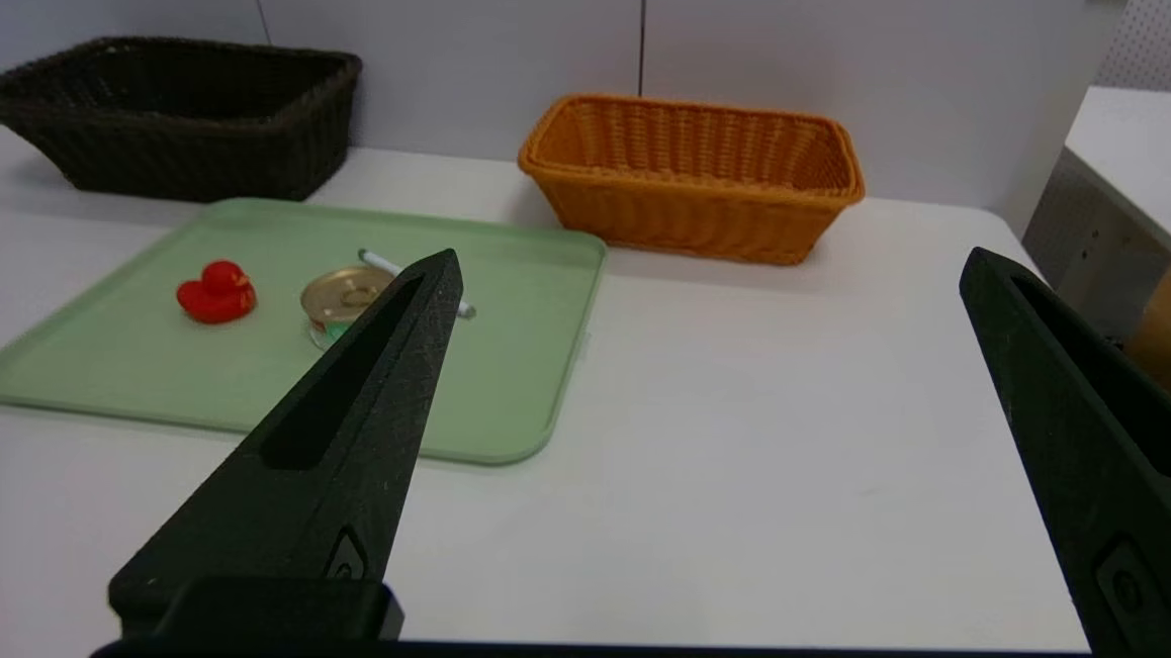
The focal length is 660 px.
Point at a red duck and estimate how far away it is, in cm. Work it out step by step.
Position in the image: (217, 297)
Endpoints: (190, 317), (246, 275)
Span in the image = √((246 - 190)² + (317 - 275)²) = 70 px
Physical span ≈ 4.8 cm
Depth = focal length × physical span / span in the image = 660 × 4.8 / 70 = 45.3 cm
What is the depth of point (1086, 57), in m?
0.625
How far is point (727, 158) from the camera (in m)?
0.697
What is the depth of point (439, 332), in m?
0.108
